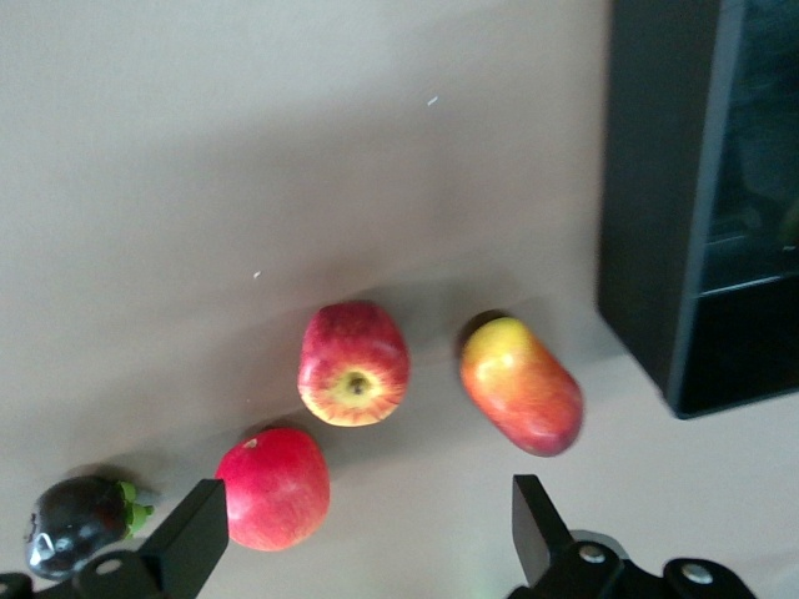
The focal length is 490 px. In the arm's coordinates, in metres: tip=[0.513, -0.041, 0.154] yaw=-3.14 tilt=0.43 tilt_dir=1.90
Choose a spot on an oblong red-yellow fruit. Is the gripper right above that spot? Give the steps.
Oblong red-yellow fruit: pixel (522, 384)
Going straight down, the gripper lands at: (348, 283)
Gap right in the picture ≈ 0.102 m
Gap up in the picture ≈ -0.055 m
Picture right, in the arm's axes = (cos(yaw), sin(yaw)) = (cos(-3.14), sin(-3.14)) = (-1.000, -0.002)
Picture up, in the arm's axes = (-sin(yaw), cos(yaw)) = (0.002, -1.000)
Move = gap right * picture right + gap up * picture up = 0.102 * (-1.000, -0.002) + (-0.055) * (0.002, -1.000) = (-0.102, 0.055) m
New position = tip + move = (0.513, -0.041) + (-0.102, 0.055) = (0.411, 0.014) m
Distance to move = sqrt((-0.102)^2 + 0.055^2) = 0.116 m
Lined up (within 0.02 m)? 0.116 >= 0.02, so no
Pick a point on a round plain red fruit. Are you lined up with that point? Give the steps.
Round plain red fruit: pixel (274, 487)
Going straight down, the gripper lands at: (348, 283)
Gap right in the picture ≈ -0.057 m
Gap up in the picture ≈ -0.109 m
Picture right, in the arm's axes = (cos(yaw), sin(yaw)) = (cos(-3.14), sin(-3.14)) = (-1.000, -0.002)
Picture up, in the arm's axes = (-sin(yaw), cos(yaw)) = (0.002, -1.000)
Move = gap right * picture right + gap up * picture up = -0.057 * (-1.000, -0.002) + (-0.109) * (0.002, -1.000) = (0.057, 0.109) m
New position = tip + move = (0.513, -0.041) + (0.057, 0.109) = (0.570, 0.068) m
Distance to move = sqrt(0.057^2 + 0.109^2) = 0.123 m
Lined up (within 0.02 m)? 0.123 >= 0.02, so no
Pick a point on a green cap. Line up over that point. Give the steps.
Green cap: pixel (135, 514)
Going straight down, the gripper lands at: (348, 283)
Gap right in the picture ≈ -0.162 m
Gap up in the picture ≈ -0.157 m
Picture right, in the arm's axes = (cos(yaw), sin(yaw)) = (cos(-3.14), sin(-3.14)) = (-1.000, -0.002)
Picture up, in the arm's axes = (-sin(yaw), cos(yaw)) = (0.002, -1.000)
Move = gap right * picture right + gap up * picture up = -0.162 * (-1.000, -0.002) + (-0.157) * (0.002, -1.000) = (0.162, 0.157) m
New position = tip + move = (0.513, -0.041) + (0.162, 0.157) = (0.675, 0.116) m
Distance to move = sqrt(0.162^2 + 0.157^2) = 0.226 m
Lined up to begin with (within 0.02 m)? 0.226 >= 0.02, so no
